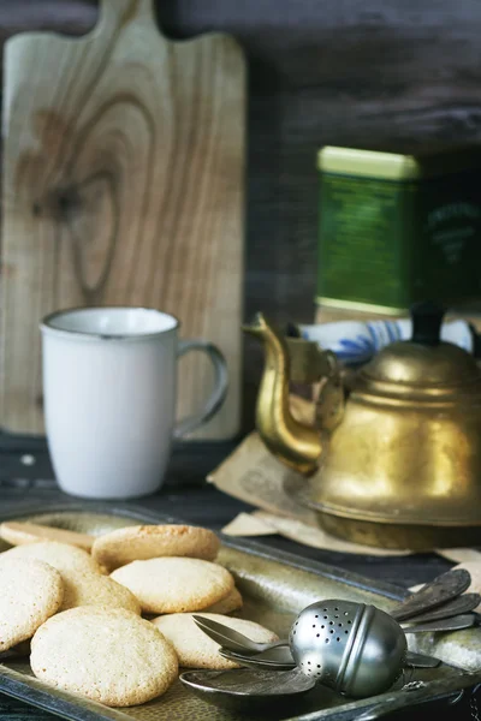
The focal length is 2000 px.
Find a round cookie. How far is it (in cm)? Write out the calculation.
Position in the image: (104, 656)
Edges: (31, 642), (177, 669)
Size in pixels = sqrt((177 - 31)^2 + (669 - 642)^2) = 148 px
True size ≈ 6.1 cm
Depth = focal length * true size / size in pixels = 2000 * 6.1 / 148 = 82.4 cm
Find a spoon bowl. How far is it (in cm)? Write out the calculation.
Position in the image: (251, 690)
Edges: (182, 683), (325, 693)
Size in pixels = sqrt((325 - 182)^2 + (693 - 683)^2) = 143 px
True size ≈ 5.7 cm
Depth = focal length * true size / size in pixels = 2000 * 5.7 / 143 = 79.7 cm
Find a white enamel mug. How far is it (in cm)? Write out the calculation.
Position in the image: (117, 398)
Edges: (105, 496), (126, 309)
Size in pixels = sqrt((126 - 105)^2 + (496 - 309)^2) = 188 px
True size ≈ 10.7 cm
Depth = focal length * true size / size in pixels = 2000 * 10.7 / 188 = 113.8 cm
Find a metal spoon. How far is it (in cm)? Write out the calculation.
Position in the image: (289, 661)
Edges: (219, 651), (438, 661)
Size in pixels = sqrt((438 - 219)^2 + (661 - 651)^2) = 219 px
True size ≈ 9.2 cm
Depth = focal length * true size / size in pixels = 2000 * 9.2 / 219 = 84.0 cm
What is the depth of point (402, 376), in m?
1.032
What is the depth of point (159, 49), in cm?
127.3
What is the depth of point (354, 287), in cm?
118.7
